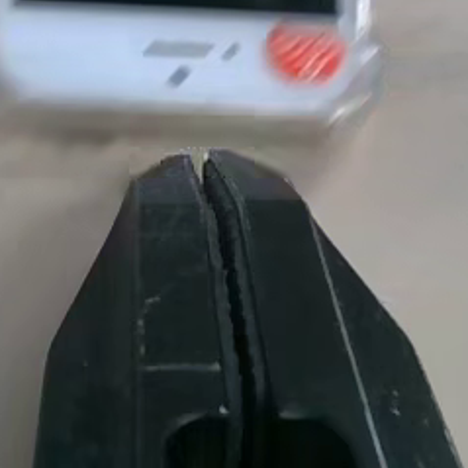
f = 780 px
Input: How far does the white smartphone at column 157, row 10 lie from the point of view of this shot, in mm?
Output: 124
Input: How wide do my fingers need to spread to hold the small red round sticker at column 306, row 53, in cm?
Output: 1.2
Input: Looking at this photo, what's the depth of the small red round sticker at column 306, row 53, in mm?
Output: 121
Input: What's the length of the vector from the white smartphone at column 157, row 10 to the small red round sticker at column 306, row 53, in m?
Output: 0.024
